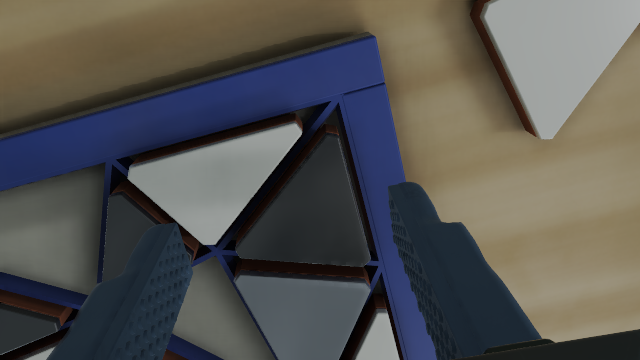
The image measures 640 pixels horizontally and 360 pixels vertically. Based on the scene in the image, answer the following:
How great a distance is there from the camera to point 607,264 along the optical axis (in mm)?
241

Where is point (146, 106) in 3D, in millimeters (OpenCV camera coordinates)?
(-66, -28, 178)

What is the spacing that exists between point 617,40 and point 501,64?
0.04 meters

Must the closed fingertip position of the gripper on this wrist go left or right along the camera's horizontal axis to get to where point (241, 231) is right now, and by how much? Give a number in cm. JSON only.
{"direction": "left", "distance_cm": 2.4}

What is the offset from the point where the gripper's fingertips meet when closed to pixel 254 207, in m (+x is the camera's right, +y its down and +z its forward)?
(-0.017, -0.005, 0.045)

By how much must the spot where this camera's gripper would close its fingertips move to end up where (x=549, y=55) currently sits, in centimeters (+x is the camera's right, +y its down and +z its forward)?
(10.1, -6.5, 3.1)

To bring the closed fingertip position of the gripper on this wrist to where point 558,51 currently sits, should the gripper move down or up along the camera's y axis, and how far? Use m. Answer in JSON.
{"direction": "up", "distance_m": 0.067}

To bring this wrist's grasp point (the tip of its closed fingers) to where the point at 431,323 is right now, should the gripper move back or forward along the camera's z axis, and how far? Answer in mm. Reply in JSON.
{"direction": "back", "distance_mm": 49}

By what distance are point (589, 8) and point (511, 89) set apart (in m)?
0.04

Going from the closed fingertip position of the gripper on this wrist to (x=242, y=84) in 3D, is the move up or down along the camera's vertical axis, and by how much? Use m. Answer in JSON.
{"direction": "up", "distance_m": 0.052}

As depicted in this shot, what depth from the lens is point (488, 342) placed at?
0.08 meters

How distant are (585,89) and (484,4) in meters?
0.06

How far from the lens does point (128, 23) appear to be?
0.18 m

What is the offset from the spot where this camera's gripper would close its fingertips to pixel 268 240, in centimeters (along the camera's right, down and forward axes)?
(-1.1, 0.9, 4.1)

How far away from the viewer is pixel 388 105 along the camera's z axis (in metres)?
0.18

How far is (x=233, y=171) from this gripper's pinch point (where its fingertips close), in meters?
0.04

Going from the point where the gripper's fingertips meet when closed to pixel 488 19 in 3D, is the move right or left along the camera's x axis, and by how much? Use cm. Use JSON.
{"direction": "right", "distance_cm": 7.4}

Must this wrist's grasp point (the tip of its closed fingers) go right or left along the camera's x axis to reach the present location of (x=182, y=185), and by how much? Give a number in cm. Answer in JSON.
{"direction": "left", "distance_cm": 4.3}

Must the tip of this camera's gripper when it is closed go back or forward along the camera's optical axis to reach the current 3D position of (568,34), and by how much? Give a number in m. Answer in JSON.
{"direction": "forward", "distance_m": 0.028}

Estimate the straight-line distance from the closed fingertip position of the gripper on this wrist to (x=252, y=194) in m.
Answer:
0.04
